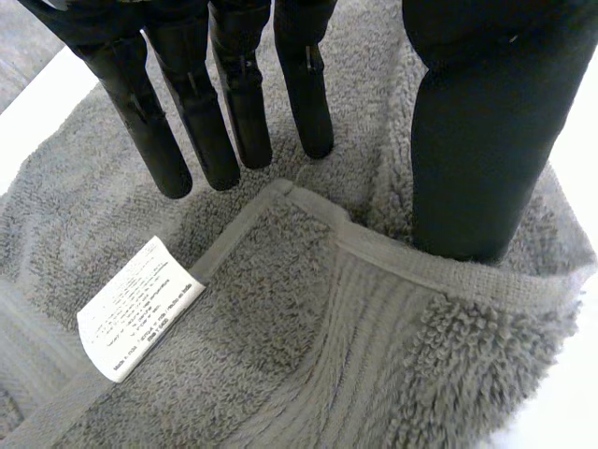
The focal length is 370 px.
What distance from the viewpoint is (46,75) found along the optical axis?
0.472m

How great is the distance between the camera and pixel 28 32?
476 mm

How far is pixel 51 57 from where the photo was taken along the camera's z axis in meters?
0.500

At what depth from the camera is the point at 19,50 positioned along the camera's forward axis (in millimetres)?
470

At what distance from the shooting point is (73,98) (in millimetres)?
382

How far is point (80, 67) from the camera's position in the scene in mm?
425
